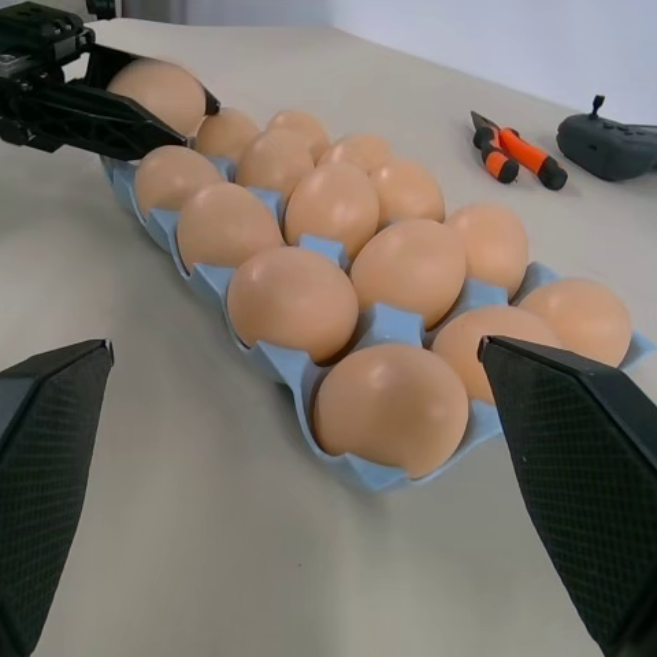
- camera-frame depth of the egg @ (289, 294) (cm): 17.9
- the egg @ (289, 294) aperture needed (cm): 4.5
